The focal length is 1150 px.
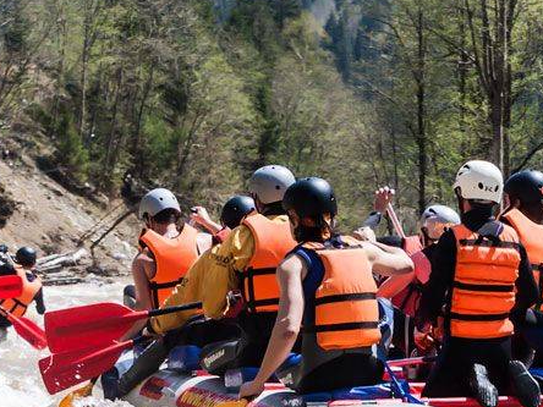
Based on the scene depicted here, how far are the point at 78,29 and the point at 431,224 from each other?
35677mm

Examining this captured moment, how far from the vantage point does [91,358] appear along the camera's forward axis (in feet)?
28.1

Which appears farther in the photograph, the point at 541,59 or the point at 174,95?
the point at 174,95

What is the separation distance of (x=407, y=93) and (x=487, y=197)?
30673 mm

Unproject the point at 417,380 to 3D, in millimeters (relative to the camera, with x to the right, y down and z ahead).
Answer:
(1033, 1257, 8313)

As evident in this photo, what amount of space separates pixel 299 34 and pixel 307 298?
73525 millimetres

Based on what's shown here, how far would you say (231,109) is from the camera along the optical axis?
151 ft

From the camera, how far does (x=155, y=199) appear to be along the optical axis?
889 cm

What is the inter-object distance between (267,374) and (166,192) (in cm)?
302

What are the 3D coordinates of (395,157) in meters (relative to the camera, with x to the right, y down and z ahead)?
(4.54, -1.71, 42.60)

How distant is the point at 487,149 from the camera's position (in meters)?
29.8

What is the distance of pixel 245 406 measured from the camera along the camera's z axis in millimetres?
6800

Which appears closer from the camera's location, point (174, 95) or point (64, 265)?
point (64, 265)

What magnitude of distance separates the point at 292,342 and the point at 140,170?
1632 inches

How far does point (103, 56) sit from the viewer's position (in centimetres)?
4425

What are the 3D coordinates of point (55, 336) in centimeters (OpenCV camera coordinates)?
(-165, 102, 877)

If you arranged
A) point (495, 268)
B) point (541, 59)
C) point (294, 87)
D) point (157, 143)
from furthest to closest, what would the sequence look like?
point (294, 87) → point (157, 143) → point (541, 59) → point (495, 268)

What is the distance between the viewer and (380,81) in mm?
40608

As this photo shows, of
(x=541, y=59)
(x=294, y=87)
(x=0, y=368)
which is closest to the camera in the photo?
(x=0, y=368)

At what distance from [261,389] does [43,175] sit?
37.3 metres

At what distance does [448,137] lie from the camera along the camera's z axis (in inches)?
1287

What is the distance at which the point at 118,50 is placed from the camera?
148ft

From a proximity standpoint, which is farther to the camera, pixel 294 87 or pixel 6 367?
pixel 294 87
